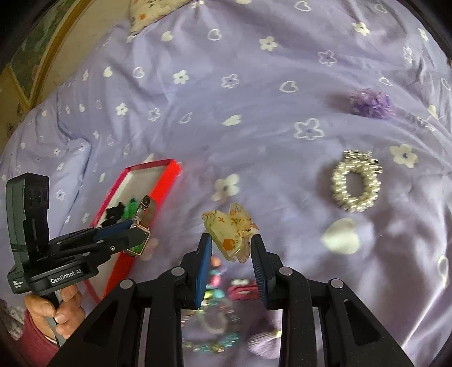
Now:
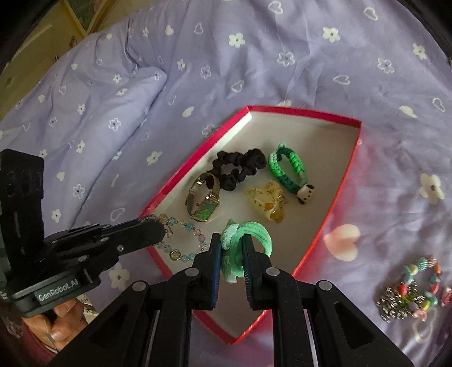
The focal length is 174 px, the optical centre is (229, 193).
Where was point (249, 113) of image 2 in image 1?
[129, 173]
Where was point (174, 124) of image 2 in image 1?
[95, 189]
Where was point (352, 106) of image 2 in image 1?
[184, 142]
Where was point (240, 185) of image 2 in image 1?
hidden
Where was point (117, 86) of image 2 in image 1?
[57, 160]
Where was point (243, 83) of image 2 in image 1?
[130, 146]
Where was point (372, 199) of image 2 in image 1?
[170, 217]
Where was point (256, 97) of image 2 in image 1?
[136, 155]
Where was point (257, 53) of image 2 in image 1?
[136, 116]
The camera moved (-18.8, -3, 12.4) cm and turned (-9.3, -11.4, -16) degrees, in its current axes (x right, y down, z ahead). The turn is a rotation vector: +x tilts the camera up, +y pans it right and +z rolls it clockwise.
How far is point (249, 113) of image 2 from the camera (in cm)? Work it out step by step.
In image 1: (129, 173)
Lens distortion: too large to triangulate
Depth by eye: about 30.6 cm
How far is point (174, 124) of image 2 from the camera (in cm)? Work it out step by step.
In image 1: (95, 189)
Lens distortion: too large to triangulate
Depth by eye: about 40.4 cm
